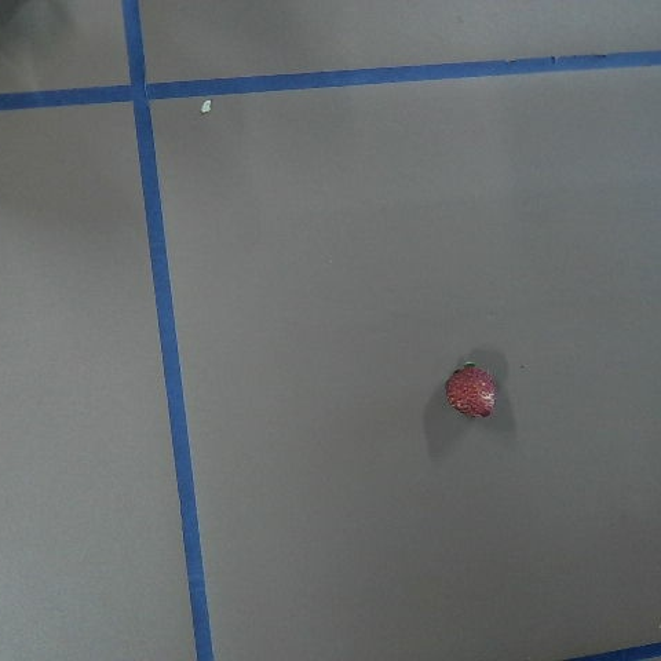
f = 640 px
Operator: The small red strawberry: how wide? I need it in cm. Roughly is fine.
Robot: 3
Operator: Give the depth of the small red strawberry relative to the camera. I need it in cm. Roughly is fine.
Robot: 39
